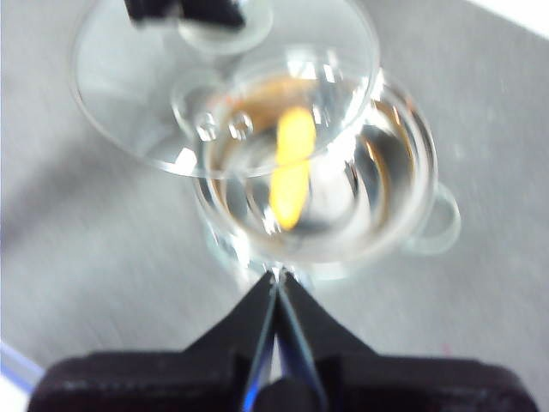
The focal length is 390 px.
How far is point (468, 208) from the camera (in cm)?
50.4
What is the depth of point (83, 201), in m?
0.47
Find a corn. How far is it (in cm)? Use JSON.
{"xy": [292, 168], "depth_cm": 41.0}
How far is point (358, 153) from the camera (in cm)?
44.1
